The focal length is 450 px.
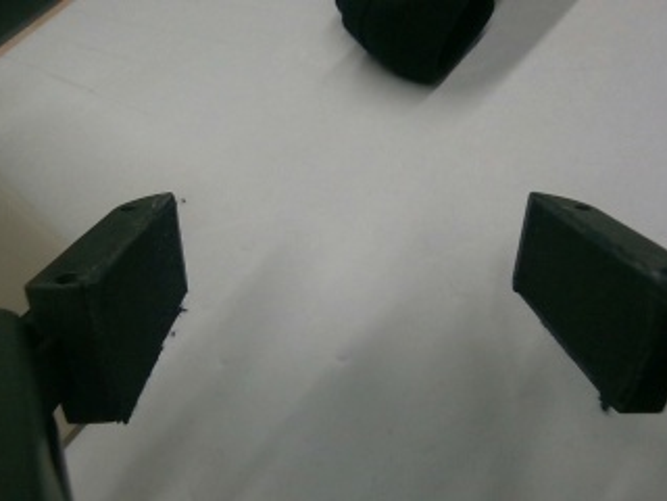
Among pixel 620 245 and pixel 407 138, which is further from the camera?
pixel 407 138

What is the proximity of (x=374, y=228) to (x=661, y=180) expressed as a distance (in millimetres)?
81

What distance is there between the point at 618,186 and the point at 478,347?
2.45 inches

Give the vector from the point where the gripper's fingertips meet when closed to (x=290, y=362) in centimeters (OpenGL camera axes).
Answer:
(-1.5, -3.6, -2.0)

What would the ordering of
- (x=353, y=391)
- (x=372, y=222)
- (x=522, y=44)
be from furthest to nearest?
(x=522, y=44)
(x=372, y=222)
(x=353, y=391)

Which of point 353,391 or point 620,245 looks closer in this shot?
point 620,245

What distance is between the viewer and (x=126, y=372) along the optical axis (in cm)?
7.8

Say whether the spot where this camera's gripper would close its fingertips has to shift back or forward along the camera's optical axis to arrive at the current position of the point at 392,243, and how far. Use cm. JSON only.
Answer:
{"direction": "forward", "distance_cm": 3.2}

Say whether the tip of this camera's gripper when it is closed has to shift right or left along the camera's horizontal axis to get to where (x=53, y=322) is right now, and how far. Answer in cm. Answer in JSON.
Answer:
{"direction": "left", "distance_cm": 4.6}

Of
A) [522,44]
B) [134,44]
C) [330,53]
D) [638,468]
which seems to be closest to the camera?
[638,468]

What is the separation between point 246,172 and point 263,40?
0.096 meters

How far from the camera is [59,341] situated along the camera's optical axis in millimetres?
69

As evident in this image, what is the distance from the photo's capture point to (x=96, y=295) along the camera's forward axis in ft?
0.228

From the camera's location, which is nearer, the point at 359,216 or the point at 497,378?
the point at 497,378

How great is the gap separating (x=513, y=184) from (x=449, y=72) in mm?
63

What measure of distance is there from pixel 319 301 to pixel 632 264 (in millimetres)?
83

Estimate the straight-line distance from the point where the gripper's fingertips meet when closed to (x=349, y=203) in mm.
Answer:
48

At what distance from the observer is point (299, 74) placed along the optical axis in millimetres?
207

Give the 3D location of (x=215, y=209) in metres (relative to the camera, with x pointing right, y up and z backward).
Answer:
(-0.045, 0.016, -0.173)

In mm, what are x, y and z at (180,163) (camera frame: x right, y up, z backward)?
(-67, 38, -196)

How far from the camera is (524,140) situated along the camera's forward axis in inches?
5.78

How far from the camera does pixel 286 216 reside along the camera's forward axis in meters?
0.160

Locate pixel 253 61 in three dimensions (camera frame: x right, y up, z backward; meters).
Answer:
(-0.040, 0.095, -0.226)

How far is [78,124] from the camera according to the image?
244 millimetres

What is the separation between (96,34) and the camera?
1.017 ft

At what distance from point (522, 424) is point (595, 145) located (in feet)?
0.289

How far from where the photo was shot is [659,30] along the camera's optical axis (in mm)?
156
